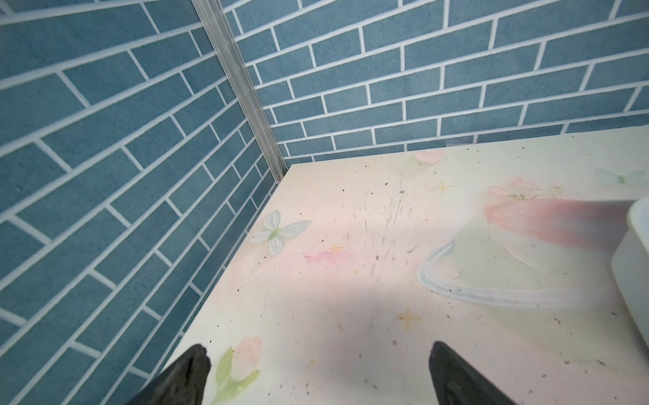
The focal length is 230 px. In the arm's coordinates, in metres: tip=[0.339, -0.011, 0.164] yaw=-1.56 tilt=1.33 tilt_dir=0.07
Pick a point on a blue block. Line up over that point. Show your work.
Blue block: at (52, 214)
Going straight down, the gripper lands: below the image
Error right in the image ≈ -0.289 m
Error up in the image ≈ 0.149 m
Image right, in the arm's axes = (cos(yaw), sin(yaw)) = (cos(-1.56), sin(-1.56)) = (0.011, -1.000)
Image up, in the arm's axes = (-sin(yaw), cos(yaw)) = (1.000, 0.011)
Move = error right × image right + error up × image up = -0.289 × (0.011, -1.000) + 0.149 × (1.000, 0.011) = (0.146, 0.291) m
Target = tip + move = (0.339, -0.011) + (0.146, 0.291) = (0.485, 0.280) m
Distance to move = √(0.146² + 0.291²) = 0.326 m
Lined up before moving (within 0.02 m)? 0.326 ≥ 0.02, so no
